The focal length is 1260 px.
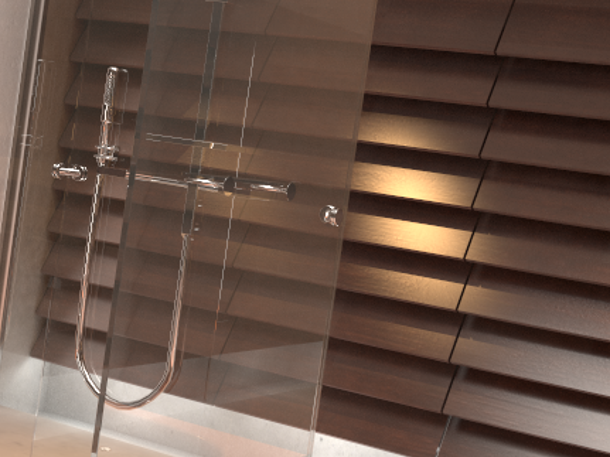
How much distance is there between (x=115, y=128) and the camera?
11.4ft

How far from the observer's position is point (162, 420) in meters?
2.55

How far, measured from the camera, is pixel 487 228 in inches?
182

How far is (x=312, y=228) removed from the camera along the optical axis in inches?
118

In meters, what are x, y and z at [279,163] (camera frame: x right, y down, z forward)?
(-0.06, -0.15, 2.80)

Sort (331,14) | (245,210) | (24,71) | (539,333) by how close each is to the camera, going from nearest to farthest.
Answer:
1. (245,210)
2. (331,14)
3. (24,71)
4. (539,333)

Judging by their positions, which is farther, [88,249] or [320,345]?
[88,249]

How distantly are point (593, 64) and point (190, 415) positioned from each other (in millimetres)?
2439

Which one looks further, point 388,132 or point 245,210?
point 388,132

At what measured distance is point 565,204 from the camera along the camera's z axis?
4444 millimetres

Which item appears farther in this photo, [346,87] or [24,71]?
[24,71]

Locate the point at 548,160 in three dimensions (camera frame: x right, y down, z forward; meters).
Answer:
(0.86, -0.24, 4.45)

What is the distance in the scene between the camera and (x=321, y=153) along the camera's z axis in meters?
2.97

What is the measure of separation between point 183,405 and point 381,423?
2.28 metres

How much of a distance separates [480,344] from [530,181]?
62 centimetres

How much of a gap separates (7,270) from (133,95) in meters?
0.59

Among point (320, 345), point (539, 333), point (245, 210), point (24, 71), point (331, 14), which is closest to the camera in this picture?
point (245, 210)

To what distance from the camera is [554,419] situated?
445cm

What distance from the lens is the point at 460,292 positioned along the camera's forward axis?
4.63m

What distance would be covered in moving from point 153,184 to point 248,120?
0.35 metres

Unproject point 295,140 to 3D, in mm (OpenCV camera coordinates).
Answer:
(-23, -200, 2850)

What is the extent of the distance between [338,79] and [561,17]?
179cm

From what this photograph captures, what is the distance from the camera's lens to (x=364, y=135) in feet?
15.8
